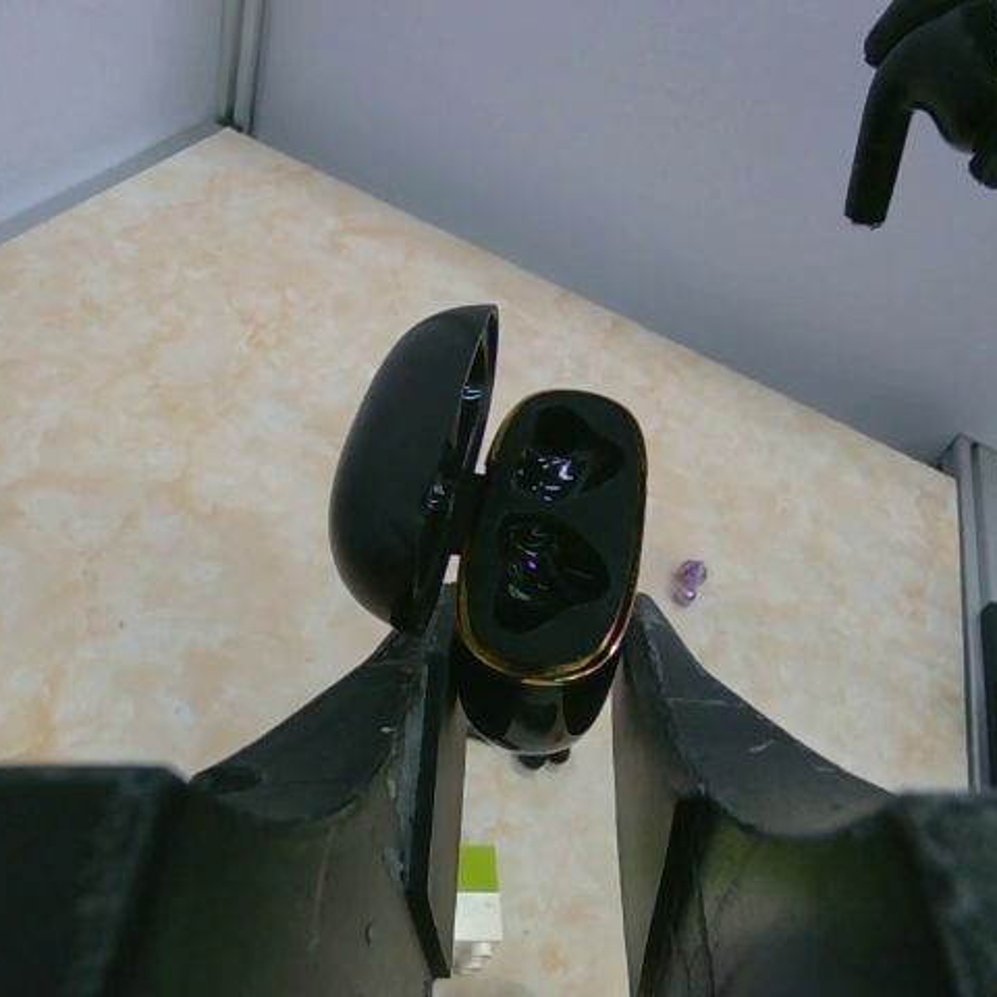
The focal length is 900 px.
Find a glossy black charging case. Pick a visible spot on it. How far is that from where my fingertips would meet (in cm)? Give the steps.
Where the fingertips would meet: pixel (535, 615), depth ~ 14.9 cm
Glossy black charging case: pixel (536, 520), depth ~ 12.0 cm
Forward = object depth - fingertip depth = 12.0 - 14.9 = -2.9 cm
Right of the fingertips ~ 0.0 cm
Down from the fingertips ~ -1.6 cm
Distance = sqrt(forward**2 + right**2 + down**2) = sqrt((-2.9)**2 + 0.0**2 + (-1.6)**2) = 3.3 cm
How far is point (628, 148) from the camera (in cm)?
75.4
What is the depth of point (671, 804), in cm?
6.9
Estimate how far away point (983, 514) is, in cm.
74.0
